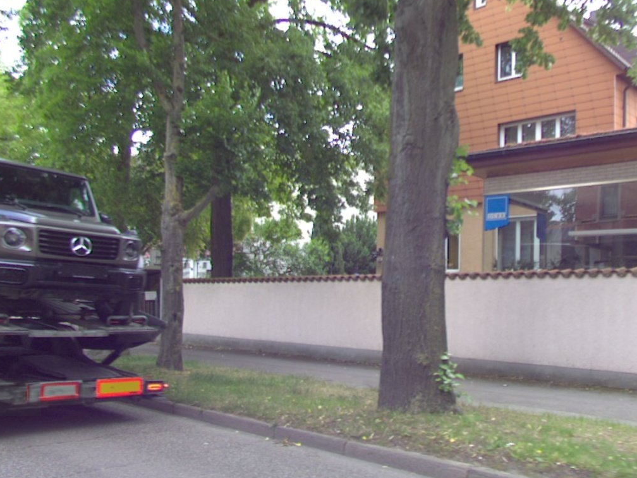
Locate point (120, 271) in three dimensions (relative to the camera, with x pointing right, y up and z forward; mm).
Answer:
(-1989, -333, 6611)

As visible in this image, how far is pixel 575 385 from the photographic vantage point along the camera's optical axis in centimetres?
938

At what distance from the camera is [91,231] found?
258 inches

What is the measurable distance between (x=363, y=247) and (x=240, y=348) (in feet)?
75.6

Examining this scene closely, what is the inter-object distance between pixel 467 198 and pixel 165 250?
350cm

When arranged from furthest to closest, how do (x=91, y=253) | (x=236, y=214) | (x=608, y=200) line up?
1. (x=236, y=214)
2. (x=608, y=200)
3. (x=91, y=253)

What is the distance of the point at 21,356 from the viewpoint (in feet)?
29.0

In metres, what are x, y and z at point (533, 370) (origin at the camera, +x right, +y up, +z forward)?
(3.52, -2.08, 9.96)

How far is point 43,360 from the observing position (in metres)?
8.69

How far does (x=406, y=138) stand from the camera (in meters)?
6.93

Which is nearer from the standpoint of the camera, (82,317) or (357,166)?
(82,317)

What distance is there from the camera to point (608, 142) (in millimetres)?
11001

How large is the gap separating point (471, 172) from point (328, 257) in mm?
28618

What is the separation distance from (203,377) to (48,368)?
2384 mm

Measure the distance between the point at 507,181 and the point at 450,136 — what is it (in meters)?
6.63

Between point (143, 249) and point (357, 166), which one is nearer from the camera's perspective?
point (143, 249)

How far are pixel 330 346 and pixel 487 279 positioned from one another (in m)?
4.06

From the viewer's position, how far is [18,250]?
6299mm

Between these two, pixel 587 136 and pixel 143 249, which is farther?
pixel 587 136

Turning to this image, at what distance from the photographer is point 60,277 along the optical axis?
618 centimetres

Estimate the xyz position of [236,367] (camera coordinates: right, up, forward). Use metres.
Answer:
(-1.66, -2.55, 12.91)

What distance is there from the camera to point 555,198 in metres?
15.2

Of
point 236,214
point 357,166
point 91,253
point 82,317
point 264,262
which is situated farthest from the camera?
point 264,262
